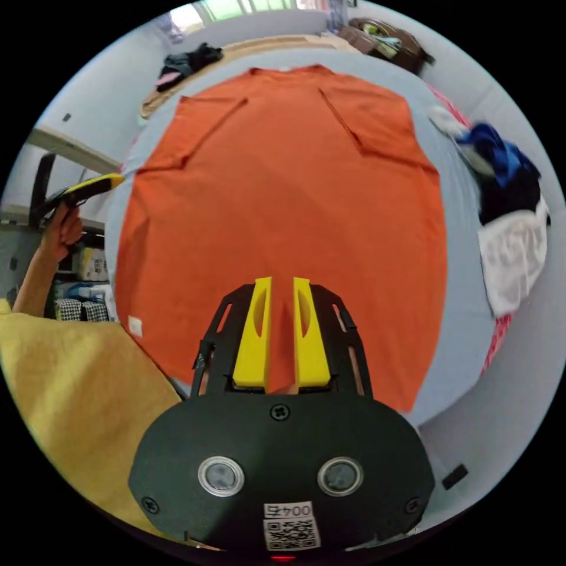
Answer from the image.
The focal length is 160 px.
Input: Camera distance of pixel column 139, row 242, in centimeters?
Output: 23.9 cm
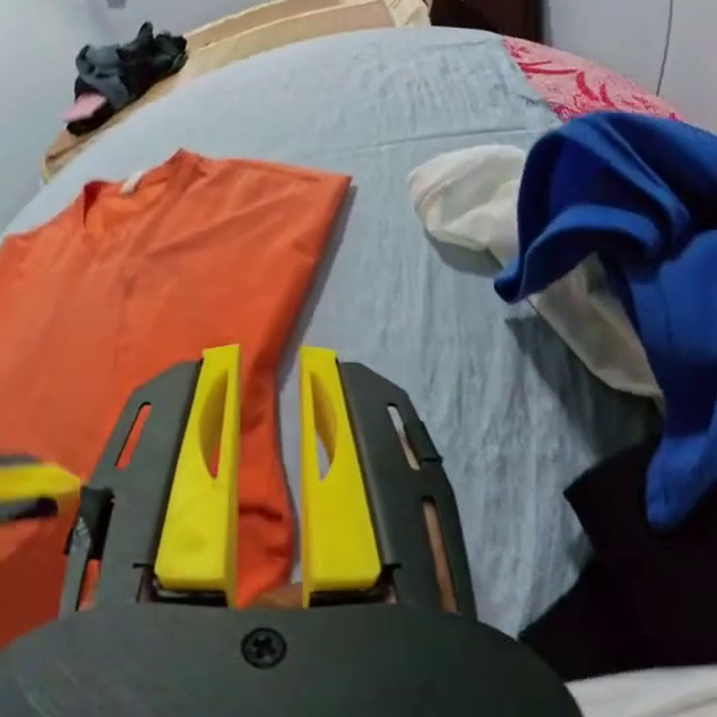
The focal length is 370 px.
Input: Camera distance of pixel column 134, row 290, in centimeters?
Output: 36.2 cm
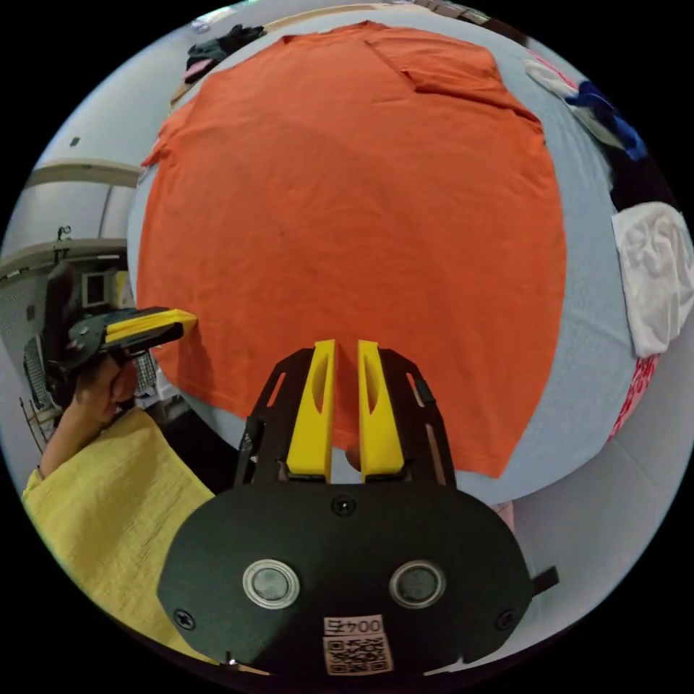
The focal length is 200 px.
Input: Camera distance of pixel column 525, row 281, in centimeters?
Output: 15.7 cm
